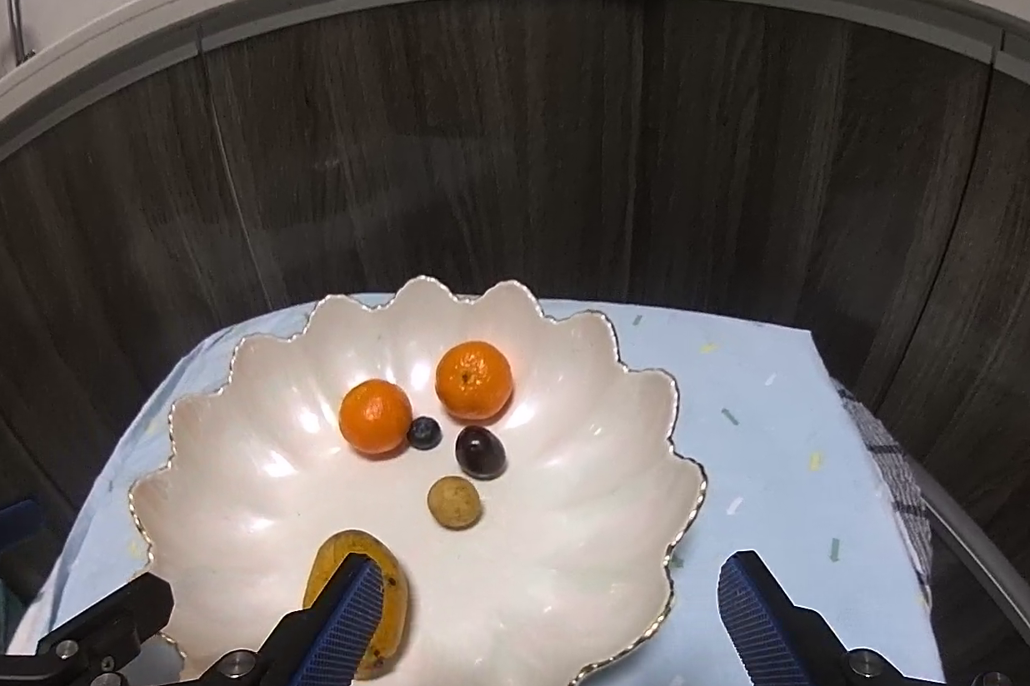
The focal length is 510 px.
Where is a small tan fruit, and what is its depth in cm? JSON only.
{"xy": [453, 504], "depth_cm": 25.4}
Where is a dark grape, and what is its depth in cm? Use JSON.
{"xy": [481, 451], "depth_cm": 27.5}
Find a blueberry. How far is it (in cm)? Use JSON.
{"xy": [424, 434], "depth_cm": 29.8}
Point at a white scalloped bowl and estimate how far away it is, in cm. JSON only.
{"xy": [585, 579], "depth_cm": 23.3}
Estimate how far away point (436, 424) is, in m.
0.303
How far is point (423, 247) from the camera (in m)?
0.517
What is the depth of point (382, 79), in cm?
37.8
